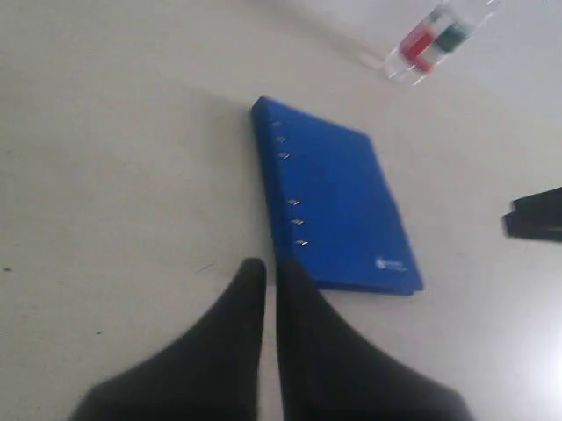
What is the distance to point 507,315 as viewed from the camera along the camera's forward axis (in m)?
0.491

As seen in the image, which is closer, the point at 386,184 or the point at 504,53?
the point at 386,184

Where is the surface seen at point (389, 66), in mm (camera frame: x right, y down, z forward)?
(182, -206, 717)

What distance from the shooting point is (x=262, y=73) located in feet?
1.728

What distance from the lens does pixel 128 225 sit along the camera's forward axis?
1.037 ft

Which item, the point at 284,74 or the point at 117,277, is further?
the point at 284,74

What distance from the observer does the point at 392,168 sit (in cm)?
54.9

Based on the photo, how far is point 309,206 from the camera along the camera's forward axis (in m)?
0.389

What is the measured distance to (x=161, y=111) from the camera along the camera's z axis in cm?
40.0

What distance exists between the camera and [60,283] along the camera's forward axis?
271mm

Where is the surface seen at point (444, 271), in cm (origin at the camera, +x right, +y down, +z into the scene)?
(18.2, 8.9, 47.9)

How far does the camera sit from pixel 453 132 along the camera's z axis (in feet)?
2.306

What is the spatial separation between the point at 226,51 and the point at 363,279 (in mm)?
310

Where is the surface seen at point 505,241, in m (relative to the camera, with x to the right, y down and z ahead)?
(0.302, 0.068, 0.583)

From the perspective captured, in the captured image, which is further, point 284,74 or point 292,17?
point 292,17

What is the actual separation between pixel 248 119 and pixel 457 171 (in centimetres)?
34.4

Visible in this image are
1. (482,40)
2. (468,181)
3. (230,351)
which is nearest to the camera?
(230,351)

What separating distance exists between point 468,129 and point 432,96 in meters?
0.083

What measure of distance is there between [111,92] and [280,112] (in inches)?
6.50

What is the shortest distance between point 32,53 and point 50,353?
0.249 metres

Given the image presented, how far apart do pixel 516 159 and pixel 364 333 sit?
55.3 cm

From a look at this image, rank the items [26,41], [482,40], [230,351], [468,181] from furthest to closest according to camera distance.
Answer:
1. [482,40]
2. [468,181]
3. [26,41]
4. [230,351]

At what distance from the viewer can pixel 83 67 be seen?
383mm
